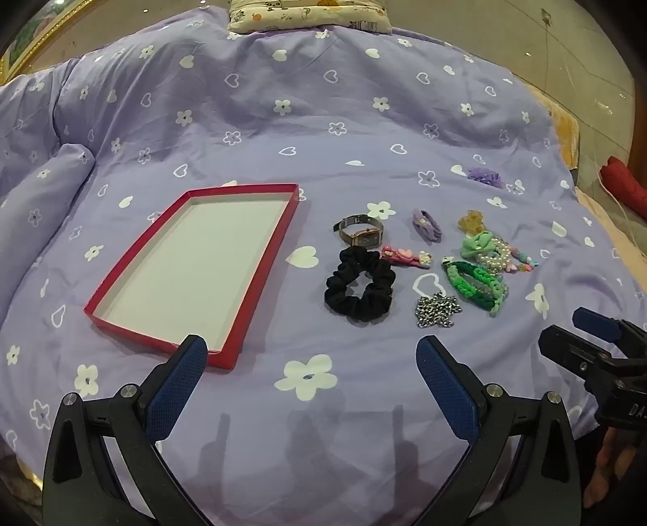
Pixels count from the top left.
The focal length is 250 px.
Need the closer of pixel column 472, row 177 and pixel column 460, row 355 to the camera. pixel column 460, row 355
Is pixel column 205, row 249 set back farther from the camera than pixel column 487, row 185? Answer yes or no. no
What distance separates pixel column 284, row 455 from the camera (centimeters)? 12.1 centimeters
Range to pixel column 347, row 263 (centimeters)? 23.8 centimeters
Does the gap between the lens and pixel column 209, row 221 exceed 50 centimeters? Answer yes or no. no
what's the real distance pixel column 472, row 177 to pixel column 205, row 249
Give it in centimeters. 50.9 centimeters
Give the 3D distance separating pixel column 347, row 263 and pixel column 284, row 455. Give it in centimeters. 17.4 centimeters
